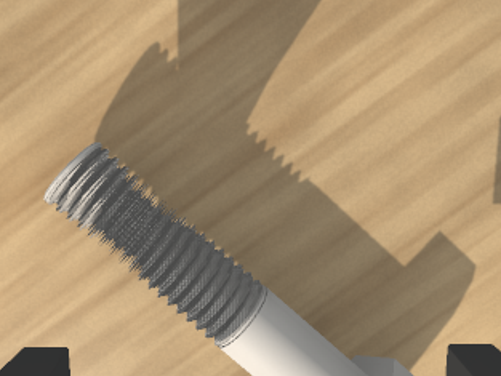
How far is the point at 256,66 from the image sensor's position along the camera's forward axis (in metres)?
0.135

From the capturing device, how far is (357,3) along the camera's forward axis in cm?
13.4

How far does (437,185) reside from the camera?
142mm

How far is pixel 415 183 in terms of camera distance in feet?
0.464

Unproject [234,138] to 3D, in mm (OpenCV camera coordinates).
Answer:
(-4, -14, 137)

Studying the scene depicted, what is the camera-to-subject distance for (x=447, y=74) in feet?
0.453

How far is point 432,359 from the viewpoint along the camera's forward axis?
0.149 m

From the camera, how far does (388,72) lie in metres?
0.137

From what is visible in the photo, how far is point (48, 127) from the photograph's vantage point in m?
0.134

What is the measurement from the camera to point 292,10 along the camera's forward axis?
0.134 m

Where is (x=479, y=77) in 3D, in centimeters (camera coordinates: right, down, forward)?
(6.3, -3.1, 13.9)
